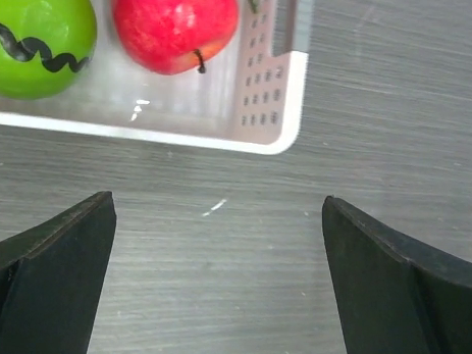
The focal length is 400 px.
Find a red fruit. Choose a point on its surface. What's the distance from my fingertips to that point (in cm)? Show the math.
Where the fingertips would meet: pixel (217, 202), depth ≈ 14.9 cm
Red fruit: pixel (174, 1), depth ≈ 22.8 cm
Ahead = object depth - fingertip depth = 22.8 - 14.9 = 7.9 cm
Right of the fingertips ≈ -2.6 cm
Down from the fingertips ≈ -10.6 cm
Total distance = sqrt(ahead^2 + right^2 + down^2) = sqrt(7.9^2 + (-2.6)^2 + (-10.6)^2) = 13.5 cm
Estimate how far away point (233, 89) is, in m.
0.316
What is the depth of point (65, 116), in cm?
28.1
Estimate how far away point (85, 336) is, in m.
0.117
